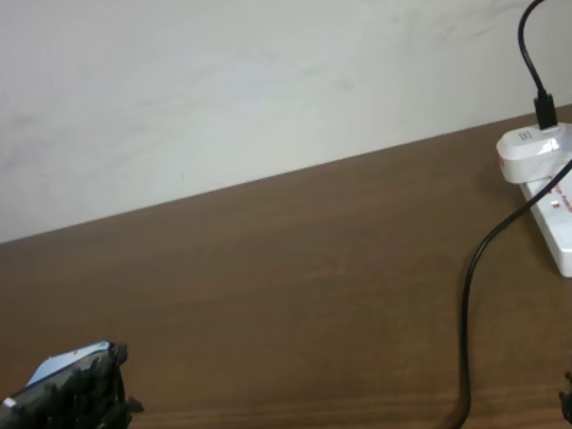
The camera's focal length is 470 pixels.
- Camera distance of the charger at (538, 151)?
- 37.0 centimeters.
- Camera distance of pixel (140, 176)?
- 71.3 centimeters.
- Camera distance of pixel (310, 320)?
- 38.1 centimeters.
- Camera distance of pixel (505, 32)?
- 50.9 centimeters.
- Camera distance of pixel (139, 174)?
- 71.2 centimeters.
- Camera distance of pixel (69, 87)?
- 66.1 centimeters.
- What depth does the camera see pixel (74, 71) at?
- 64.9 centimeters.
